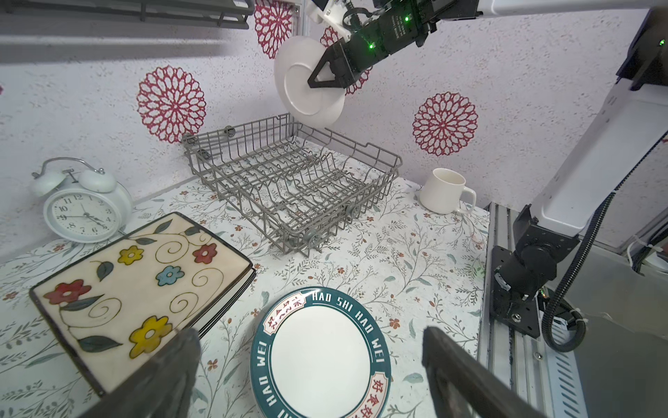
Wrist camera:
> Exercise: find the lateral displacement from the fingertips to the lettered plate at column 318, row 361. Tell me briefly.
Best guess: 0.8cm right.
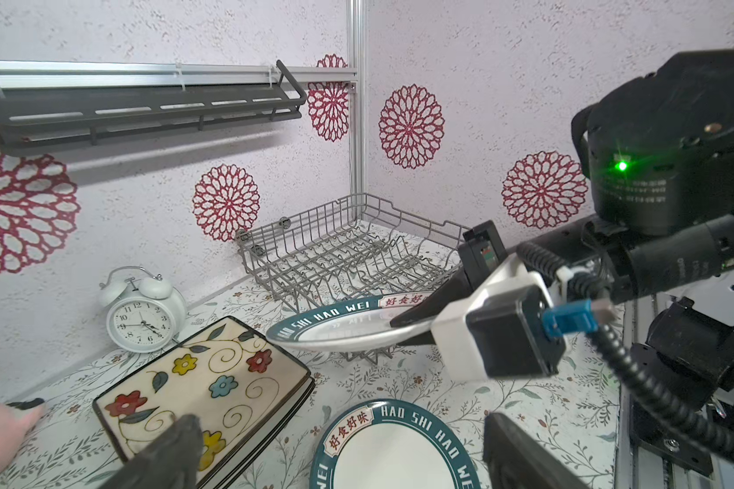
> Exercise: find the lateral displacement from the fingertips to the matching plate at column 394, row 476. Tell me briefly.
Best guess: 6.0cm right.
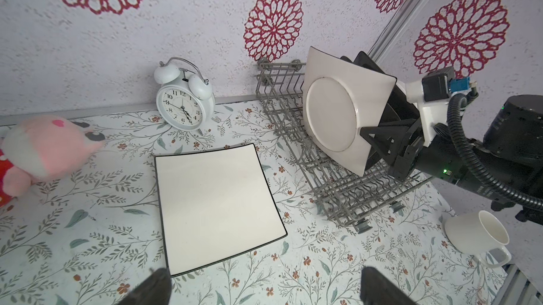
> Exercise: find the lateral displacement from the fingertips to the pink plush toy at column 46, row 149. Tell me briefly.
Best guess: 32.1cm left.
